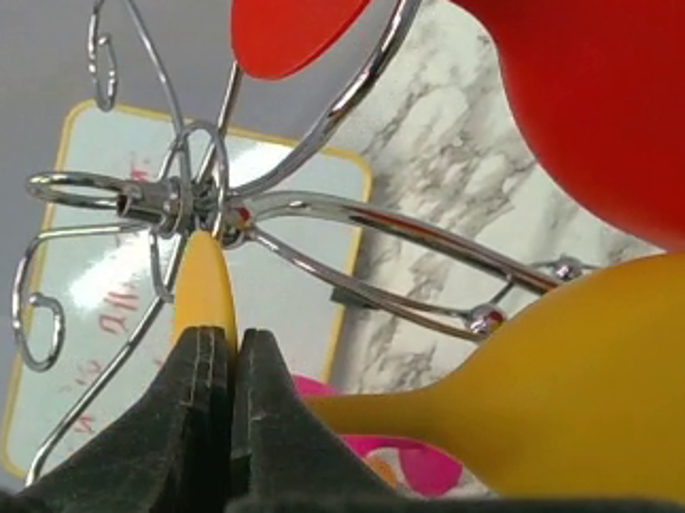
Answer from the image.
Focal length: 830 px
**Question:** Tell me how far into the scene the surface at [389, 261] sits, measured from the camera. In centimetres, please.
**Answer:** Looks like 71cm.

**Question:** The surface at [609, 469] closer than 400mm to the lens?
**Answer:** yes

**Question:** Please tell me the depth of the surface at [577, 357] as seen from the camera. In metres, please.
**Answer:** Depth: 0.17m.

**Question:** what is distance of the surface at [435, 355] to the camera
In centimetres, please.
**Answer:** I'd say 64cm.

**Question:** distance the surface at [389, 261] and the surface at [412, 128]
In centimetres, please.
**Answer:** I'd say 12cm.

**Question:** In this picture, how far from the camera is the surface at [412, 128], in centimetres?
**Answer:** The surface at [412, 128] sits about 71cm away.

